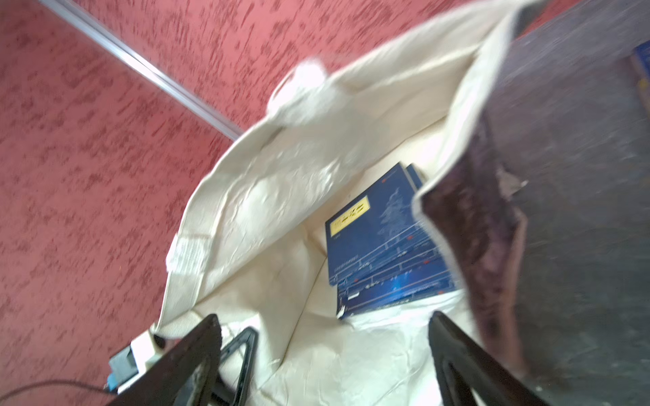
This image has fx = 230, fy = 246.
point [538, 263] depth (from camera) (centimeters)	24
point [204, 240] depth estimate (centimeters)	21
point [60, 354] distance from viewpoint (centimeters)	46
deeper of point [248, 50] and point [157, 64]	point [157, 64]
